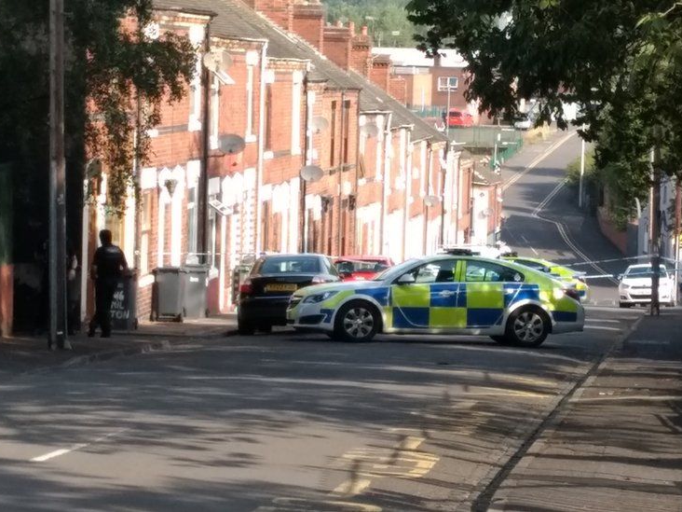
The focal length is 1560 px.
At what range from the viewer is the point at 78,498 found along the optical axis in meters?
9.73

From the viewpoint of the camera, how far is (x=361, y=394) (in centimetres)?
1674

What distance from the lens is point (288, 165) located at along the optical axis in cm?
4320

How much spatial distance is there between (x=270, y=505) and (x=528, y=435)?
5.10 metres

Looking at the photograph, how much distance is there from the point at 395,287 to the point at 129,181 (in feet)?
16.0

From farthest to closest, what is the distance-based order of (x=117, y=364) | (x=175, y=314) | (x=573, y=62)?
(x=175, y=314) → (x=117, y=364) → (x=573, y=62)

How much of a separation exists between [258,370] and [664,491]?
896cm

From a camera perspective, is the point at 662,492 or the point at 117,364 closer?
the point at 662,492

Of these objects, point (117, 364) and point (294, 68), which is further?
point (294, 68)

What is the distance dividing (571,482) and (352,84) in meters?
41.4

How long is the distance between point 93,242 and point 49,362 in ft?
24.9

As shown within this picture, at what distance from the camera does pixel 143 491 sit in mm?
10110

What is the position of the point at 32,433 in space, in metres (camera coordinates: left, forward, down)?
(2.53, 12.71, 1.45)

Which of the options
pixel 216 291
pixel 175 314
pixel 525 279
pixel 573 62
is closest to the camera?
pixel 573 62

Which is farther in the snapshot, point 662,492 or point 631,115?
point 631,115

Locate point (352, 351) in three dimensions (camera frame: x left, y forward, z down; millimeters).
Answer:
(-172, 22957, 1403)

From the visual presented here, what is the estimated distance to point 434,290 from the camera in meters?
24.9

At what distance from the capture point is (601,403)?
17.4 m

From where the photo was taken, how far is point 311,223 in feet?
155

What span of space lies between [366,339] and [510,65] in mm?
9771

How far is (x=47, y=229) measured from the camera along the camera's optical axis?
25.0m

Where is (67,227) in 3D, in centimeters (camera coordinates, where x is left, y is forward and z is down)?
(453, 2571, -48)

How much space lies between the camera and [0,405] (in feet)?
48.3
